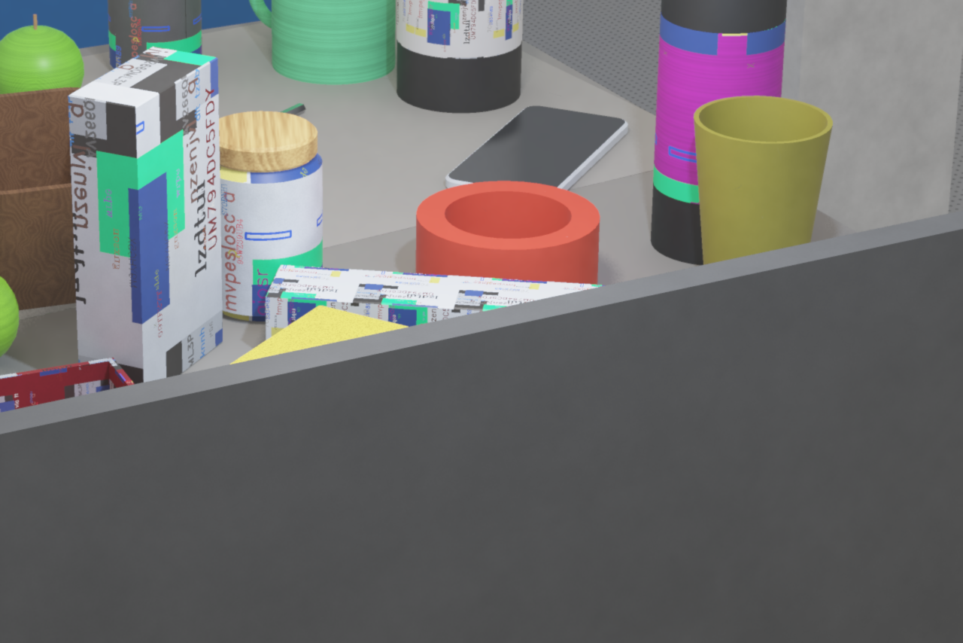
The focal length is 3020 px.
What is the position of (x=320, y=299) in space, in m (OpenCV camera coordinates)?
(-0.091, -0.013, 1.706)

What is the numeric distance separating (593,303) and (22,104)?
597 millimetres

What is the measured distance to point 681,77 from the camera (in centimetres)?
182.1

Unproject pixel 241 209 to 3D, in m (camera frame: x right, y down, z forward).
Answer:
(-0.138, -0.064, 1.738)

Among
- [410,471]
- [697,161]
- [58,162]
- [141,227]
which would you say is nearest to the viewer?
[410,471]

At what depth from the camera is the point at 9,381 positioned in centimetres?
163.9

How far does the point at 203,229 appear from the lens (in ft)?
5.561

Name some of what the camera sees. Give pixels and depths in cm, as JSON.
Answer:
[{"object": "phone", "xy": [542, 148], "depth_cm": 201.8}]

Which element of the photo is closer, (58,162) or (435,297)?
(435,297)

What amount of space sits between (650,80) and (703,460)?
8.758 feet

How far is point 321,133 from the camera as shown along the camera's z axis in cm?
206.0

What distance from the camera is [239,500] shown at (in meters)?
1.367

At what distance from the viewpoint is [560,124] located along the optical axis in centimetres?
206.1

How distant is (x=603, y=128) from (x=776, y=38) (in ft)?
0.853

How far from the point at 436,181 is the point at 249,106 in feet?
0.627

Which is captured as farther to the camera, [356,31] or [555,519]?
[356,31]

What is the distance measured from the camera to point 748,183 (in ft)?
5.760

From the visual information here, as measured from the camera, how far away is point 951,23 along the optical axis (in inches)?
133.90
